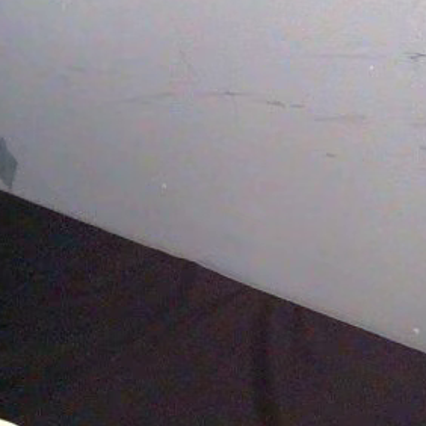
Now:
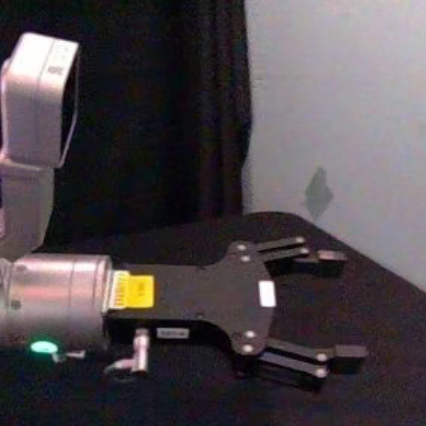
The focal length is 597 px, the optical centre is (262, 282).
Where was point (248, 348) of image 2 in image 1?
out of view
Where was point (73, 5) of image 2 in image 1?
out of view
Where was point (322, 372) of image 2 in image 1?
out of view
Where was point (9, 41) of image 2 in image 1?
out of view
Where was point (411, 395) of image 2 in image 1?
[82, 318]
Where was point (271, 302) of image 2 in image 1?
out of view
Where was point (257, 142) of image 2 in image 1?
out of view
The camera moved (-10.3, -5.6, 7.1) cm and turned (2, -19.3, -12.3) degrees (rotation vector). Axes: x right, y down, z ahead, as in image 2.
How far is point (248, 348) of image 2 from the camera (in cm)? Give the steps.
Same point in image 1: out of view, so can't triangulate
Depth by eye ≈ 32.6 cm
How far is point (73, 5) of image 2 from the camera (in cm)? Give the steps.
Same point in image 1: out of view, so can't triangulate
Depth by eye ≈ 81.8 cm
